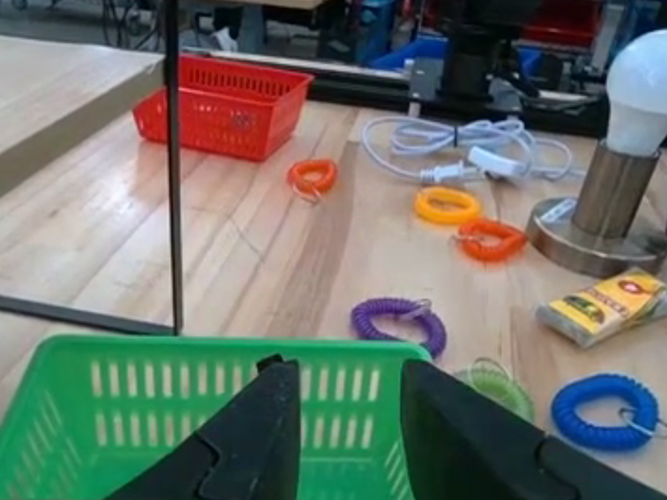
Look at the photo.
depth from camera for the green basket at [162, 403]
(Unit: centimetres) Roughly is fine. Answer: approx. 24 cm
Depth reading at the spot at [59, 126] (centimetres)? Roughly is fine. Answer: approx. 19 cm
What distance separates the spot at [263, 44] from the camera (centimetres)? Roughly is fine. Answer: approx. 254 cm
